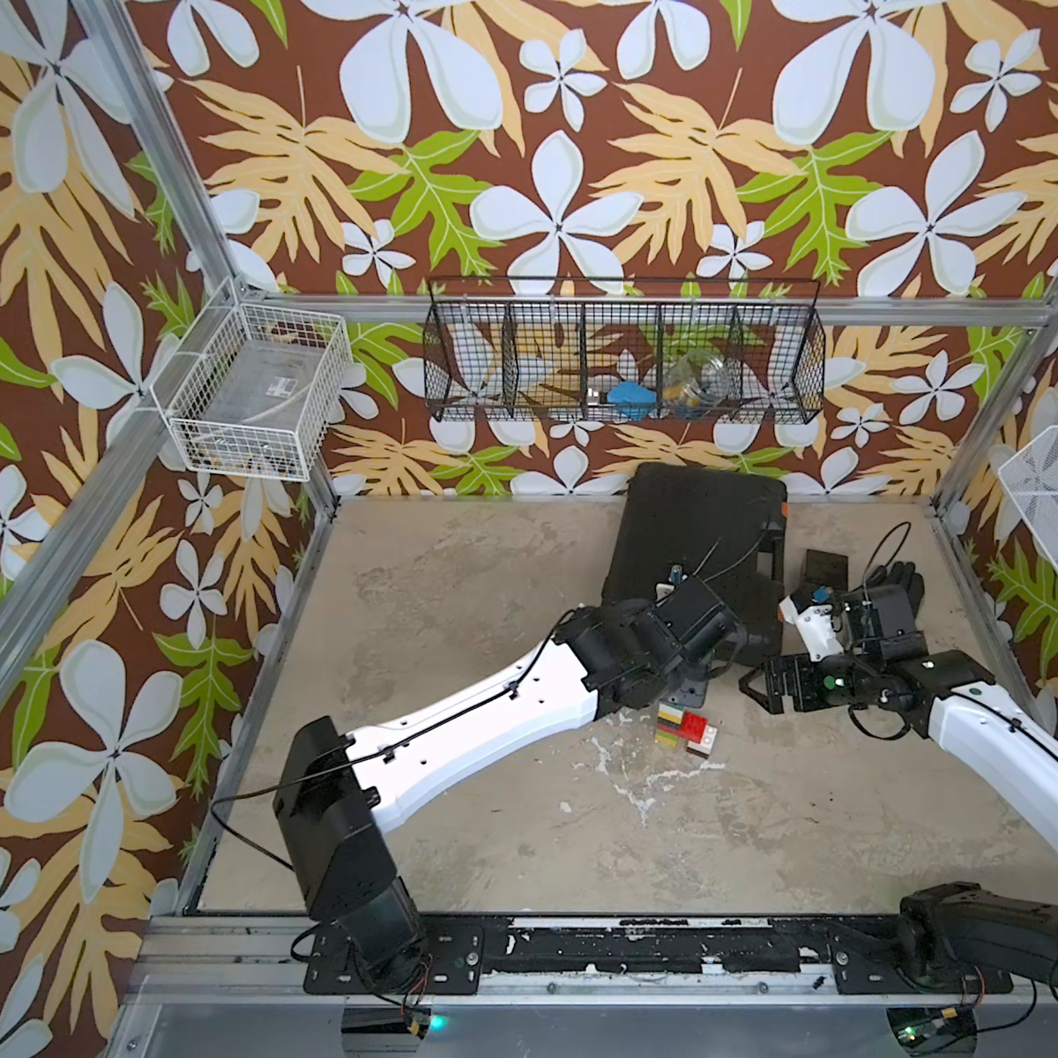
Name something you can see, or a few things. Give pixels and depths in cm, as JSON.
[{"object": "black wire basket", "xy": [547, 348], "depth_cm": 97.5}, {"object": "white wire basket", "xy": [246, 388], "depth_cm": 86.9}, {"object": "black base mounting rail", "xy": [854, 956], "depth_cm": 75.2}, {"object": "blue object in basket", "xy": [629, 396], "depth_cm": 95.9}]
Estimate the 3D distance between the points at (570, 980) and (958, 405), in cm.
105.4
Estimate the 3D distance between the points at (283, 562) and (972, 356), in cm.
118.4
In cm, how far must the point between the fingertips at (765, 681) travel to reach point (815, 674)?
10.8
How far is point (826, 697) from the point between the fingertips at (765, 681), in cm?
11.5
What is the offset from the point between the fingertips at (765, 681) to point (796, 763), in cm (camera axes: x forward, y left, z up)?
6.6, -6.0, -12.8
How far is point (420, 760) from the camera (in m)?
0.443
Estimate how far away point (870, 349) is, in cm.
101.6
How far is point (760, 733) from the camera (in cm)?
94.0
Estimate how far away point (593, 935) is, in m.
0.776
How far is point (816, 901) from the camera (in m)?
0.802
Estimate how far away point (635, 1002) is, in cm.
73.6
